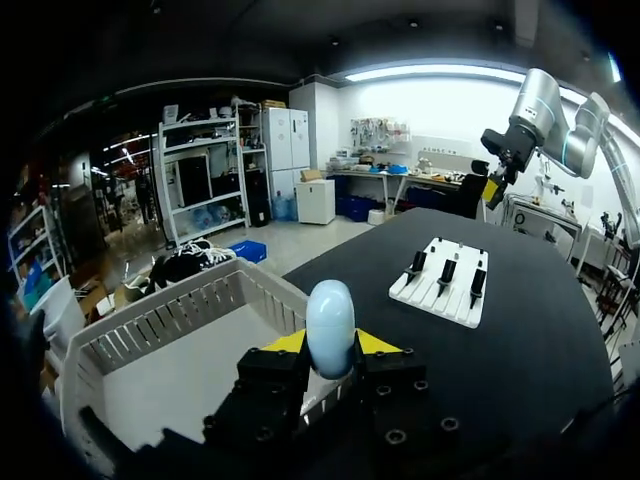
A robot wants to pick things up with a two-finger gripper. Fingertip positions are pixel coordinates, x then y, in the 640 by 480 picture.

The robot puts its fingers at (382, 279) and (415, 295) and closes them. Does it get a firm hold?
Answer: No

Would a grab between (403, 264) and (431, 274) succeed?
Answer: Yes

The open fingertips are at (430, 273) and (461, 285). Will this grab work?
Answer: Yes

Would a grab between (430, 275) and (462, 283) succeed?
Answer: Yes

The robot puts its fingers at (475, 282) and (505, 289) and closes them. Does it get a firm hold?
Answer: No

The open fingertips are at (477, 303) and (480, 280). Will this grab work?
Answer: Yes

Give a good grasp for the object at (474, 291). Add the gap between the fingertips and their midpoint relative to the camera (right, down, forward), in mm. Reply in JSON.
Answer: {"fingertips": [[466, 283], [486, 290]], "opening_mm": 40, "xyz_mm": [248, 61, 304]}

